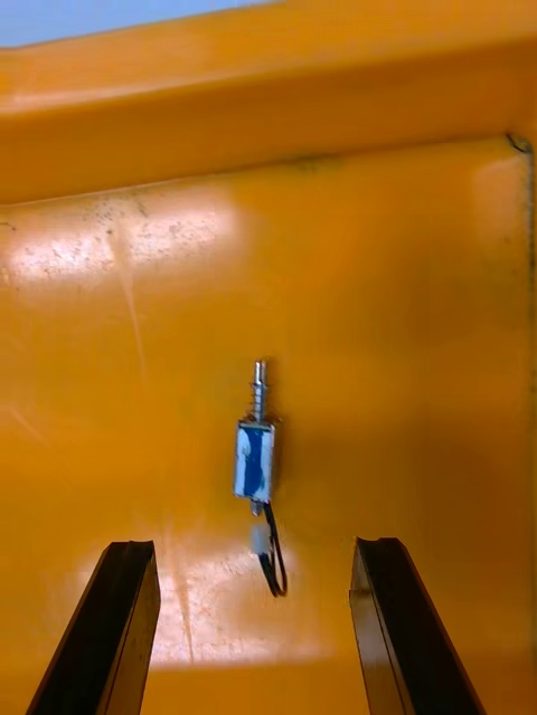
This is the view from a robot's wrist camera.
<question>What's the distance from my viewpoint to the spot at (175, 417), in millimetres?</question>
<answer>Approximately 181 mm.</answer>
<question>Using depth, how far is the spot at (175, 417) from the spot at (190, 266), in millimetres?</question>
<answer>Just about 62 mm.</answer>
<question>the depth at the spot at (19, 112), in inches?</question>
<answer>Maybe 4.0 in.</answer>
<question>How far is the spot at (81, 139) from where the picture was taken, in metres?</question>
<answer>Roughly 0.118 m.</answer>
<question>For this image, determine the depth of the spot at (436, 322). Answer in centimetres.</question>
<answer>Roughly 16.8 cm from the viewpoint.</answer>
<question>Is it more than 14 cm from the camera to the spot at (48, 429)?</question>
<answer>yep</answer>
